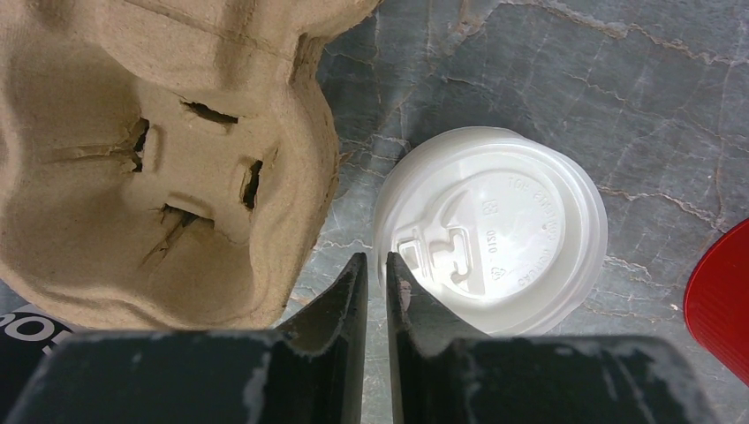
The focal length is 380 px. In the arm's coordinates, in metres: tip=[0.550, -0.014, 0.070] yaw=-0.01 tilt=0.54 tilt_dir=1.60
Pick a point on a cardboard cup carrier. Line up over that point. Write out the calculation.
Cardboard cup carrier: at (149, 149)
Where the gripper would land: (377, 239)
Error right in the image ≈ -0.089 m
Error up in the image ≈ 0.041 m
Image right, in the arm's axes = (cos(yaw), sin(yaw)) = (cos(-0.01), sin(-0.01)) = (1.000, -0.010)
Image up, in the arm's axes = (-sin(yaw), cos(yaw)) = (0.010, 1.000)
Move = error right · image right + error up · image up = -0.089 · (1.000, -0.010) + 0.041 · (0.010, 1.000) = (-0.089, 0.042) m
New position = tip + move = (0.550, -0.014) + (-0.089, 0.042) = (0.461, 0.028) m
Distance to move = √((-0.089)² + 0.042²) = 0.098 m
Lined up to begin with (within 0.02 m)? 0.098 ≥ 0.02, so no
